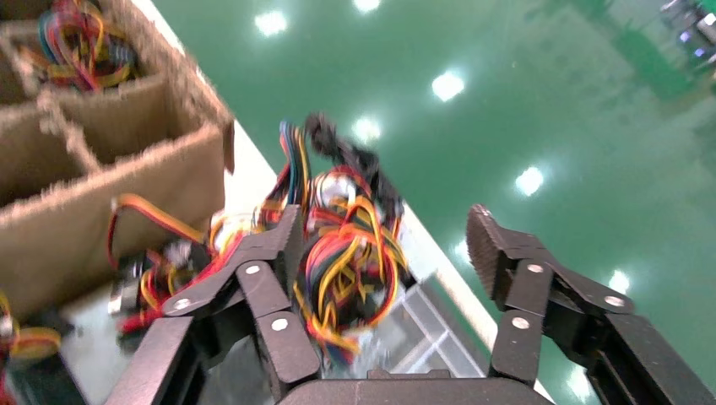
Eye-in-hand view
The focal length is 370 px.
1. What's the z-distance of the point at (x=62, y=96) from the camera? Reply in plain English.
The point at (x=62, y=96) sits about 11.3in away.
2. Distance of the point at (x=50, y=122) from the lens? Reply in plain English.
Approximately 11.0in.
3. need distance the point at (x=200, y=90) to the point at (x=50, y=122)
Reply in plain English.
Close to 4.4in.
4. the depth at the point at (x=223, y=116)? Reply in plain English.
About 11.5in from the camera.
5. I'm trying to figure out if the point at (x=130, y=35) or the point at (x=63, y=94) is closer to the camera. Which? Reply in plain English.
Pretty sure it's the point at (x=63, y=94).
6. Depth reading at the point at (x=200, y=90)? Reply in plain English.
11.8in from the camera.
7. How far away from the viewer does the point at (x=125, y=56) sit? Reply in plain English.
Depth: 13.6in.
